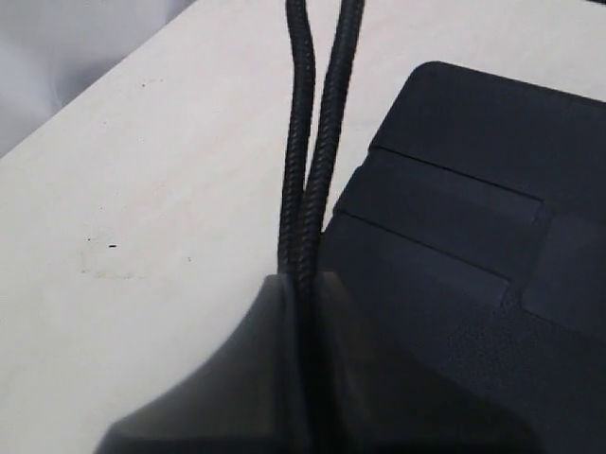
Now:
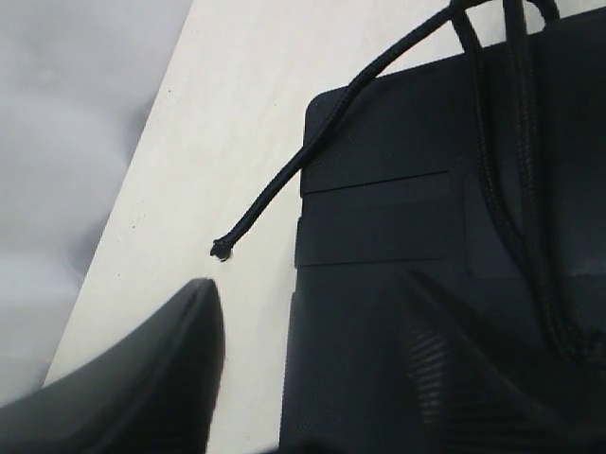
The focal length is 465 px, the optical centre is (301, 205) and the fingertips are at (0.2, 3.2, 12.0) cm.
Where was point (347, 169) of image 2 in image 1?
[434, 147]
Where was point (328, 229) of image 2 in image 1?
[387, 192]
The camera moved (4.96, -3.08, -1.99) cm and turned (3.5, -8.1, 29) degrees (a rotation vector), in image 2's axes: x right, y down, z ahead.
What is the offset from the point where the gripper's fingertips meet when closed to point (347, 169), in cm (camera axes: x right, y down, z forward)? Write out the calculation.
Same point in image 1: (434, 147)
Lens distortion: small
With the camera's turn undone = (434, 147) rotated by (-3.5, 8.1, -29) degrees = (464, 97)
Parallax in x = 464 − 347 = 117 px
Pixels from centre = 464 − 301 = 163 px
Depth = (focal length × move right − pixels from centre × move ahead) ÷ parallax = (465 × 4.96 − 163 × (-1.99)) ÷ 117 = (2306.4 − (-324.37)) ÷ 117 = 2630.77 ÷ 117 = 22.5 cm
Right of the camera = (x − centre x) × depth ÷ focal length = (347 − 301) × 22.5 ÷ 465 = 2.2 cm
Down from the camera = (y − centre y) × depth ÷ focal length = (169 − 205) × 22.5 ÷ 465 = -1.7 cm
From the fingertips = (right, down, depth) − fingertips = (2.2, -1.7, 22.5) − (0.2, 3.2, 12.0) = (2.0, -4.9, 10.5) cm
Would closing now pinch that exact spot? no
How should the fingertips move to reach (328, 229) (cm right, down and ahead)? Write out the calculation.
Same point in image 1: (387, 192)
Lens distortion: small
With the camera's turn undone = (387, 192) rotated by (-3.5, 8.1, -29) degrees = (443, 161)
Parallax in x = 443 − 328 = 115 px
Pixels from centre = 443 − 301 = 142 px
Depth = (focal length × move right − pixels from centre × move ahead) ÷ parallax = (465 × 4.96 − 142 × (-1.99)) ÷ 115 = (2306.4 − (-282.58)) ÷ 115 = 2588.98 ÷ 115 = 22.5 cm
Right of the camera = (x − centre x) × depth ÷ focal length = (328 − 301) × 22.5 ÷ 465 = 1.3 cm
Down from the camera = (y − centre y) × depth ÷ focal length = (229 − 205) × 22.5 ÷ 465 = 1.2 cm
From the fingertips = (right, down, depth) − fingertips = (1.3, 1.2, 22.5) − (0.2, 3.2, 12.0) = (1.1, -2.0, 10.5) cm
Would closing now pinch that exact spot? no
